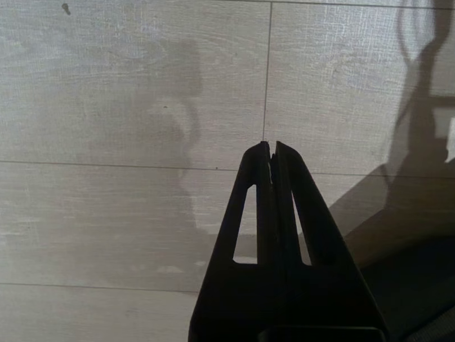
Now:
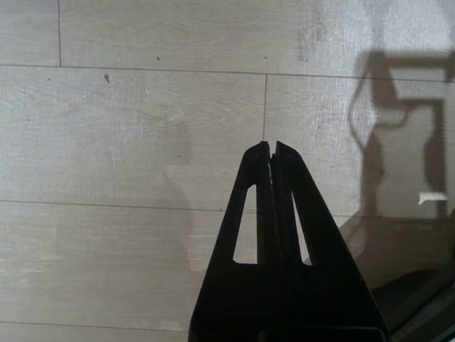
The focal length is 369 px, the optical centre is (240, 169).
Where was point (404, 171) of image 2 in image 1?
[434, 125]
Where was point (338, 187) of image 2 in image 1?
[353, 143]
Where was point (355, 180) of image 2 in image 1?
[374, 135]
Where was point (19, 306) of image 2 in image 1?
[3, 268]
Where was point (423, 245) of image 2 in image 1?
[445, 206]
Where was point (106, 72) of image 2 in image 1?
[63, 0]
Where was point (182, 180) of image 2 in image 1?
[169, 136]
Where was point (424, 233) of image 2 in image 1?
[447, 193]
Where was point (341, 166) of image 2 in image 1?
[359, 118]
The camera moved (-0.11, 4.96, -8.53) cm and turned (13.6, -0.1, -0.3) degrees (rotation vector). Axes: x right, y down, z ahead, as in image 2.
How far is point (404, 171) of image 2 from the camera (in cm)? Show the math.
Same point in image 1: (434, 125)
Lens distortion: small
Corrected for the turn = (434, 125) rotated by (-13.6, 0.1, 0.3) degrees = (435, 214)
Disparity in y = 214 - 171 = 43 px
Pixels from centre = 214 - 169 = 45 px
Depth = (focal length * move down - pixels from centre * move ahead) / disparity = (369 * 4.96 - 45 * (-8.53)) / 43 = (1830.24 - (-383.85)) / 43 = 2214.09 / 43 = 51.5 cm
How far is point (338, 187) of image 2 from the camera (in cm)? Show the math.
Same point in image 1: (353, 143)
Lens distortion: small
Corrected for the turn = (353, 143) rotated by (-13.6, 0.1, 0.3) degrees = (355, 232)
Disparity in y = 232 - 187 = 45 px
Pixels from centre = 232 - 169 = 63 px
Depth = (focal length * move down - pixels from centre * move ahead) / disparity = (369 * 4.96 - 63 * (-8.53)) / 45 = (1830.24 - (-537.39)) / 45 = 2367.63 / 45 = 52.6 cm
